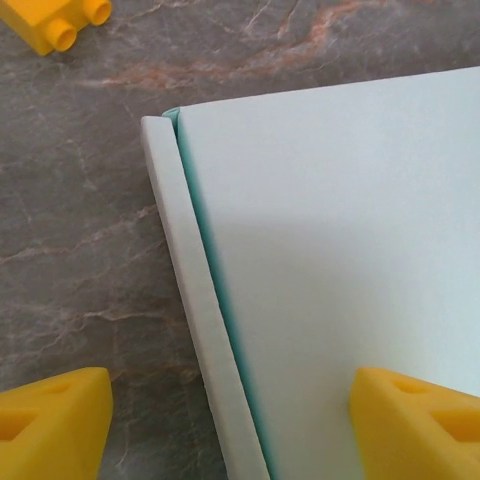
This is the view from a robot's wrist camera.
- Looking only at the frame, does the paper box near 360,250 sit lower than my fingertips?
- no
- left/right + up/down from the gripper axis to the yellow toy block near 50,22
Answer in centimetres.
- 5.7cm left; 8.0cm up
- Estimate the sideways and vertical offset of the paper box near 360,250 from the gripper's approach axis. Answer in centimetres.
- 3.3cm right; 2.6cm up
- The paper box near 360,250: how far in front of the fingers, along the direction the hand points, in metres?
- 0.021m
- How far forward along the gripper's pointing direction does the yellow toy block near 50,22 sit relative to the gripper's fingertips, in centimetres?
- 7.1cm
